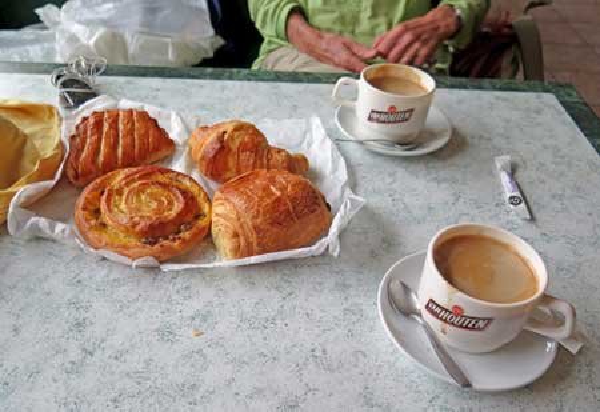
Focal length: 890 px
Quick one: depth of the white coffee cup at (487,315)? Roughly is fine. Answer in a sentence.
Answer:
I'd say 69 centimeters.
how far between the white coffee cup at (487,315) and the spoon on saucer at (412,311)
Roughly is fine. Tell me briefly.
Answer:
About 8 centimeters apart.
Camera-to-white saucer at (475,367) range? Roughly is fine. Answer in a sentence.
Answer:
Its depth is about 71 centimeters.
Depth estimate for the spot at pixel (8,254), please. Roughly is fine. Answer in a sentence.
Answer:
That's 79 centimeters.
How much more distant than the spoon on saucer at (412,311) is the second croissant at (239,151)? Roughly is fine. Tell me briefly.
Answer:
Approximately 13 centimeters.
